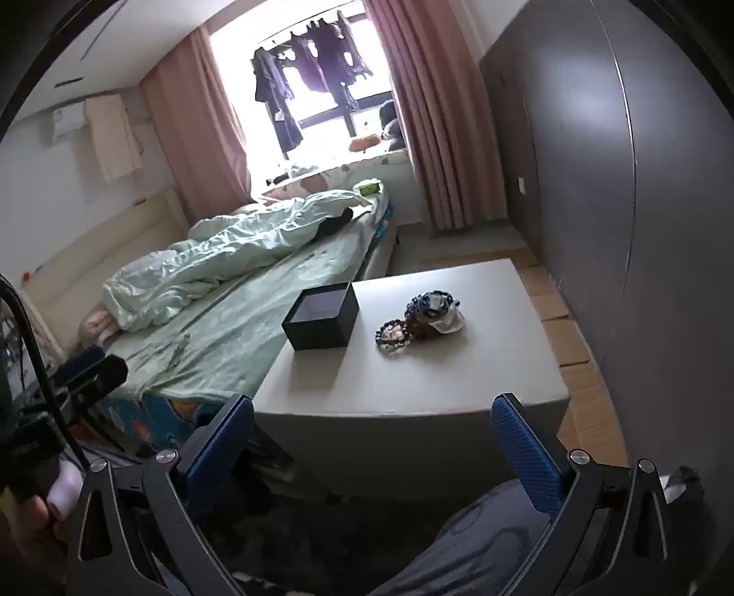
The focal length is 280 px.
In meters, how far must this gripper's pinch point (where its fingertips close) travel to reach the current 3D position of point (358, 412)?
0.212

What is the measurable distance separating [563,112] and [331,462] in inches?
43.32

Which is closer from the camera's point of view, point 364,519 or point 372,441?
point 372,441

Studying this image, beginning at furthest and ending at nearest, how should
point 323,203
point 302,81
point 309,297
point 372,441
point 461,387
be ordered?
1. point 302,81
2. point 323,203
3. point 309,297
4. point 372,441
5. point 461,387

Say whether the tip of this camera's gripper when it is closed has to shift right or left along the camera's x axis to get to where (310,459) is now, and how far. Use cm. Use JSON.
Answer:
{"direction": "left", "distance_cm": 10.5}

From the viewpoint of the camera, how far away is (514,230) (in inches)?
64.02

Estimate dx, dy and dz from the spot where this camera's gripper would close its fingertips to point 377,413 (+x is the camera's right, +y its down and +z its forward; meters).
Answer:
(0.007, 0.077, 0.188)

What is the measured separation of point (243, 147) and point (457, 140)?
4.952 feet

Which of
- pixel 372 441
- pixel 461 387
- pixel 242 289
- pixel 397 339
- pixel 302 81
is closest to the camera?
pixel 461 387

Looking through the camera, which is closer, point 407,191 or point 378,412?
point 378,412

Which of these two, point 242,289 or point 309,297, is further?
point 242,289

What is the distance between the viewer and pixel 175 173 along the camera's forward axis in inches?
71.88

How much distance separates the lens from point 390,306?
20.07 inches

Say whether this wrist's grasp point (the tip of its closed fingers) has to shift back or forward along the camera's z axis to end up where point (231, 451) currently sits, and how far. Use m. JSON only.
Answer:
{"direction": "back", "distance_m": 0.048}

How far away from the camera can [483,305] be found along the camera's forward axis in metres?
0.430

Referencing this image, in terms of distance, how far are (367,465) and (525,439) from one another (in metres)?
0.386

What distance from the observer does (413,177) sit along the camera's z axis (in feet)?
5.671

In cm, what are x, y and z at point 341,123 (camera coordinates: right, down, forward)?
(-28.7, -192.5, 234.6)

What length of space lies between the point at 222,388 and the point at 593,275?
3.311 feet

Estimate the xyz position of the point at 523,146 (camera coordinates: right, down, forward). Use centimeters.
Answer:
(73.3, -81.2, 103.3)

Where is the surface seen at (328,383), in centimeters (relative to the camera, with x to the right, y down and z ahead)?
(-5.9, 9.5, 38.6)

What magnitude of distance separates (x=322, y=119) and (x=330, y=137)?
22.6 centimetres

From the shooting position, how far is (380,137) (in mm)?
2152

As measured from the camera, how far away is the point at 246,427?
0.095 m

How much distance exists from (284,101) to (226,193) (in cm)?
96.1

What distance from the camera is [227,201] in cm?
192.0

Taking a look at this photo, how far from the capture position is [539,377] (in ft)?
0.921
